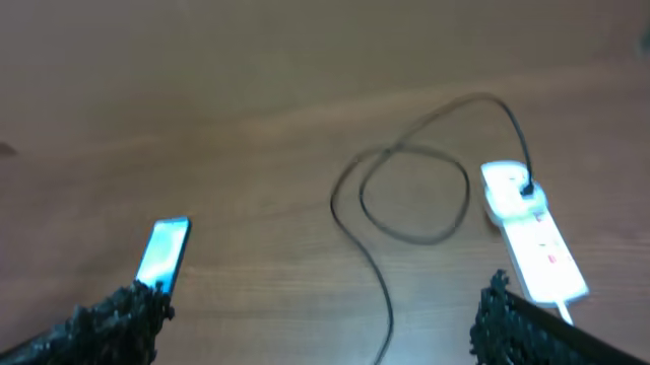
Prompt: From this vantage point, how far off is the socket seen at (528, 232)?
Response: 42.7 cm

Prompt: What distance is the spot at pixel (159, 221) from the camera at?
Response: 63.8 cm

Prompt: What's farther from the viewpoint: the spot at pixel (94, 129) or the spot at pixel (509, 97)?
Response: the spot at pixel (94, 129)

Prompt: Can you tell how much farther the camera is from the spot at pixel (148, 33) than from the spot at pixel (496, 188)?
Response: 18.8 cm

Prompt: how far away is the spot at pixel (531, 51) from the camera in this shot
Response: 62.7 cm

Prompt: Camera-to-spot at pixel (412, 327) range?
Response: 41.7 cm

Prompt: Measure the spot at pixel (159, 221) to the socket seen at (528, 232), straight line.
Response: 62.1 cm

